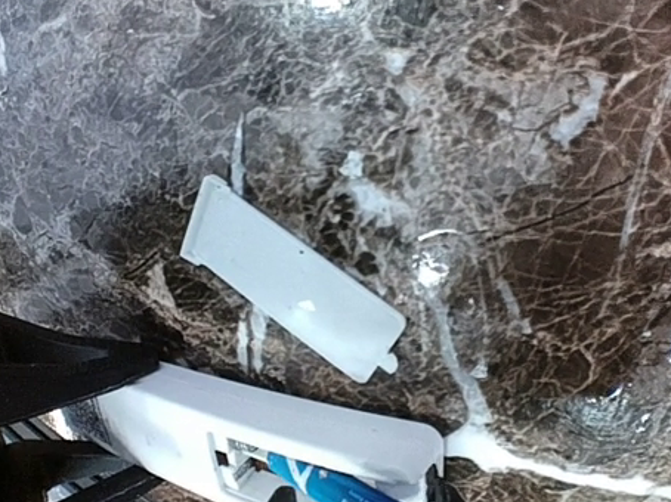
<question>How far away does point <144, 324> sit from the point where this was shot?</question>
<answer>0.163 meters</answer>
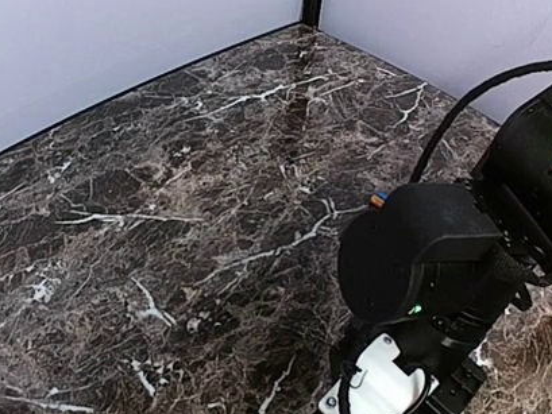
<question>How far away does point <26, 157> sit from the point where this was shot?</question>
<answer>0.555 meters</answer>
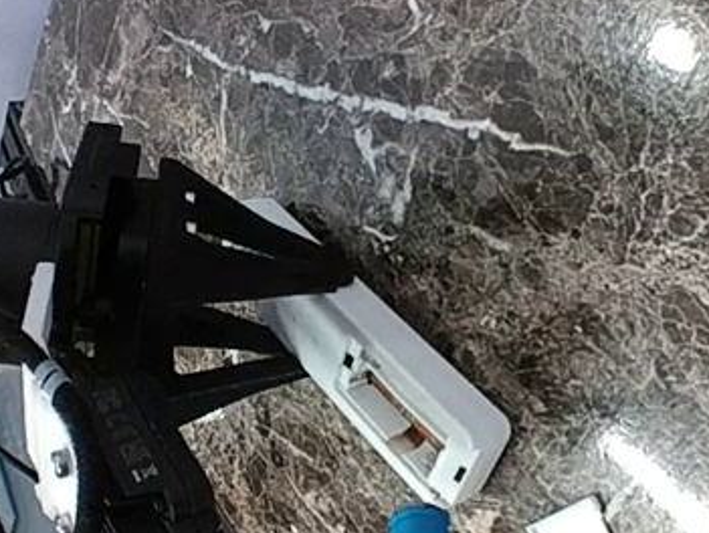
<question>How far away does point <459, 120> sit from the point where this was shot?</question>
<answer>0.226 meters</answer>
